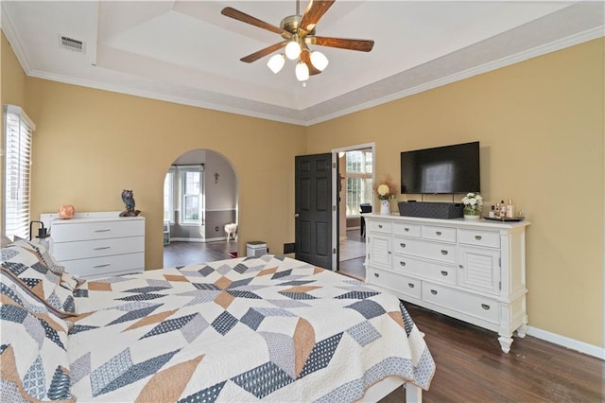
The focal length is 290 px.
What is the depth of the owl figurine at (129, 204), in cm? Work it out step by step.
Endpoints: (130, 189), (130, 216)
Physical size: about 34.8 cm
Size in pixels = 216 - 189 = 27 px
Depth = focal length * physical size / size in pixels = 290 * 34.8 / 27 = 373.8 cm
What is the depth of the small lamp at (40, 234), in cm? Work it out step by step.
Endpoints: (31, 220), (48, 249)
Physical size: about 31.7 cm
Size in pixels = sqrt((48 - 31)^2 + (249 - 220)^2) = 34 px
Depth = focal length * physical size / size in pixels = 290 * 31.7 / 34 = 270.4 cm
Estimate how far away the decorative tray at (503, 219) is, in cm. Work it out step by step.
Endpoints: (484, 219), (523, 219)
Physical size: about 38.0 cm
Size in pixels = 523 - 484 = 39 px
Depth = focal length * physical size / size in pixels = 290 * 38.0 / 39 = 282.6 cm
